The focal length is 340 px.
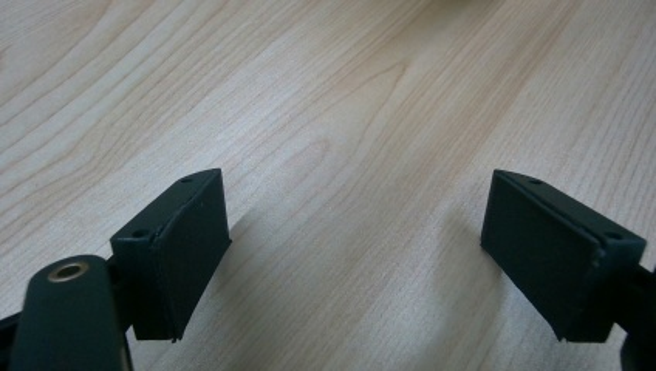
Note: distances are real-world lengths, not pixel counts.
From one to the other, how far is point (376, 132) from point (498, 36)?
0.075 m

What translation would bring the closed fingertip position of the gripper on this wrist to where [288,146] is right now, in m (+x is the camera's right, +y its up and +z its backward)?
(-0.024, 0.016, -0.006)

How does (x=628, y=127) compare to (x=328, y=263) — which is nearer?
(x=328, y=263)

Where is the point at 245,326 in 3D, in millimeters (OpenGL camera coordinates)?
(-23, -39, -92)

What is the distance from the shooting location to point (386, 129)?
4.76 inches

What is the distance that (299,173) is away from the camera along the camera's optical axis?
0.370ft

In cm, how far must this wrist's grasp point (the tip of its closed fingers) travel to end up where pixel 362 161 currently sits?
1.1

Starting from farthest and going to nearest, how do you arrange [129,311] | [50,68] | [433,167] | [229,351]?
[50,68], [433,167], [229,351], [129,311]

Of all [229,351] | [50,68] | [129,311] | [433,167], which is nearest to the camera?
[129,311]

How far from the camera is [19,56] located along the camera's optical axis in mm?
138

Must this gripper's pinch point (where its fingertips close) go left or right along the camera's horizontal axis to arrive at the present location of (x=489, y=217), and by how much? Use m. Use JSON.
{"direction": "right", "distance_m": 0.034}

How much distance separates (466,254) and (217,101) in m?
0.102

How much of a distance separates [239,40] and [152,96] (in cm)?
4.2

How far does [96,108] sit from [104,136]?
1.4cm

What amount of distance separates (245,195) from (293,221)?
18 millimetres

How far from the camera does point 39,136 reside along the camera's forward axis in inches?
4.72

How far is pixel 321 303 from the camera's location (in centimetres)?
9.4

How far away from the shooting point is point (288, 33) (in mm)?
143

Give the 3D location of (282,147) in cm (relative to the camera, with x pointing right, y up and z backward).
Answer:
(-1.6, 1.3, -11.7)

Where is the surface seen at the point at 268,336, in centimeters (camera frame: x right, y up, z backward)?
(-1.6, -4.1, -9.0)

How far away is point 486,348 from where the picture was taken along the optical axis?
0.089 meters

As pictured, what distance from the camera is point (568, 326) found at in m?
0.063

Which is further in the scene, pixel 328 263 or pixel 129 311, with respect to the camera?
pixel 328 263

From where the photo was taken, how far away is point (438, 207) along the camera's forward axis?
0.352 feet

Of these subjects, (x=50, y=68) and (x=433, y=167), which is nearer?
(x=433, y=167)

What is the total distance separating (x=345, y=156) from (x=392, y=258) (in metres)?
0.038

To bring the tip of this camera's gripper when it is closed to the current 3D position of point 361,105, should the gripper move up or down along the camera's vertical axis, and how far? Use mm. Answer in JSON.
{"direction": "up", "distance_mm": 32}
